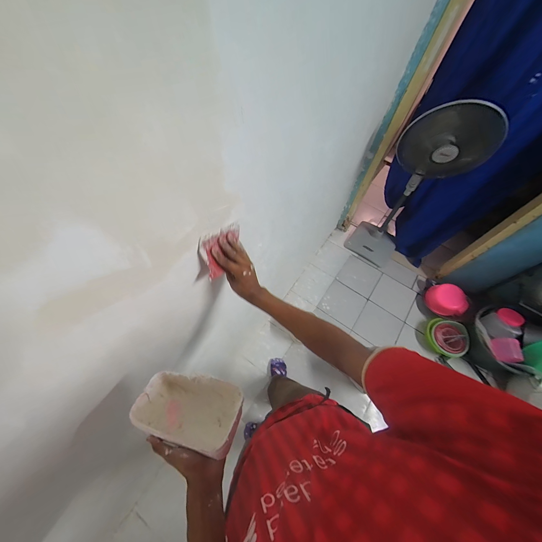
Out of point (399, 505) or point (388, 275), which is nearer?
point (399, 505)

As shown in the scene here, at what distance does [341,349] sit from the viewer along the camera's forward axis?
48.2 cm

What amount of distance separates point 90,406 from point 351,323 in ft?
5.150

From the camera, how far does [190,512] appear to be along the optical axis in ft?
1.213

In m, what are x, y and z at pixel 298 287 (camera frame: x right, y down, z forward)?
(0.211, 0.132, 1.834)

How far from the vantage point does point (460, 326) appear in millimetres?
1634

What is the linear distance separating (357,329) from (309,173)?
1.320 m

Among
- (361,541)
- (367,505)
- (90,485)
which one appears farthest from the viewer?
(90,485)

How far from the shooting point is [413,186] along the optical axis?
1558 millimetres

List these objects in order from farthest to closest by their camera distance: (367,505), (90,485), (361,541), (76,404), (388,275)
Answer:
(388,275) > (90,485) > (76,404) > (367,505) > (361,541)

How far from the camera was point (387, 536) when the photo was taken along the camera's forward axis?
0.571ft

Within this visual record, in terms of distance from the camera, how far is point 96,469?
1.077 meters

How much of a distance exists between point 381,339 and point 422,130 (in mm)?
1285

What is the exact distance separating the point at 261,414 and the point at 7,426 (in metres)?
1.256

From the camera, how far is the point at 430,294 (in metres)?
1.789

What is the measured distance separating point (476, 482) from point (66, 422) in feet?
1.931

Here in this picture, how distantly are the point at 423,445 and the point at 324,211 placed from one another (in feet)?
6.365

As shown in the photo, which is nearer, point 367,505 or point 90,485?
point 367,505

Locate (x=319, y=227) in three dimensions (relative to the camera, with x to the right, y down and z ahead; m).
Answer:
(0.423, -0.379, 2.058)

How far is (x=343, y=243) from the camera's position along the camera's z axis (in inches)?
80.60

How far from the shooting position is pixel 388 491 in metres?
0.203

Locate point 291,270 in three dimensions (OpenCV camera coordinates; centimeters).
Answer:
(16.4, -0.2, 190.3)

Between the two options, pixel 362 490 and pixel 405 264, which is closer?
pixel 362 490
